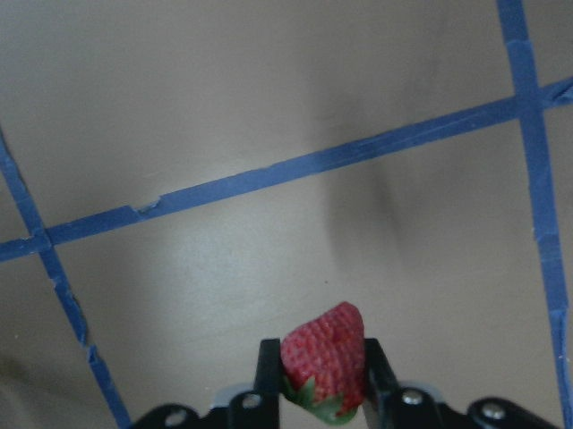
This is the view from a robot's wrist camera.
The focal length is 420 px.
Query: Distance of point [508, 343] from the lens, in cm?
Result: It's 20.8 cm away.
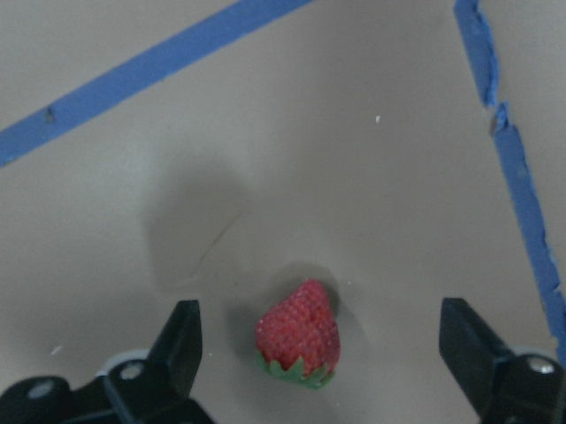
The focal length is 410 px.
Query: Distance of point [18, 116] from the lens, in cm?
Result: It's 13.2 cm away.
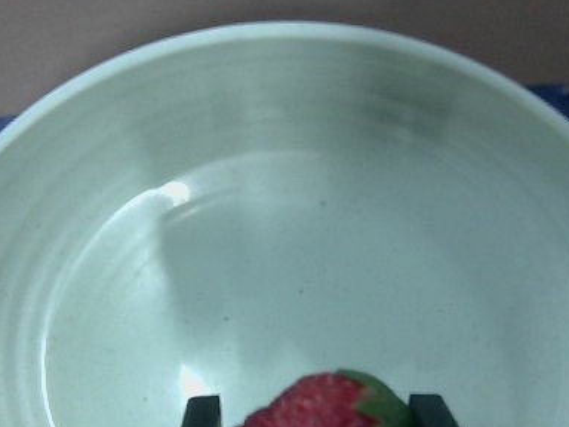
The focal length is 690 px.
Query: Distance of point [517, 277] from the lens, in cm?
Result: It's 17.6 cm away.
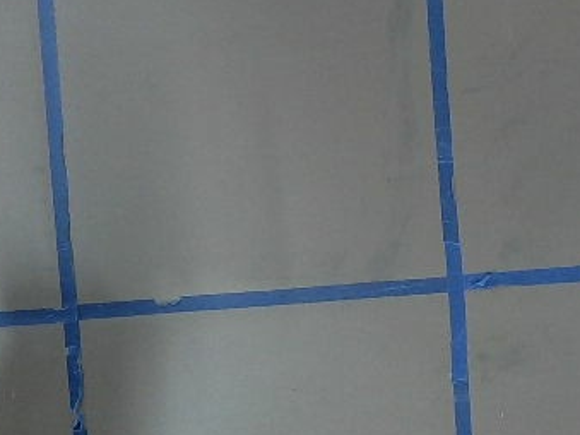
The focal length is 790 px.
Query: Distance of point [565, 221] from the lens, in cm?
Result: It's 48.5 cm away.
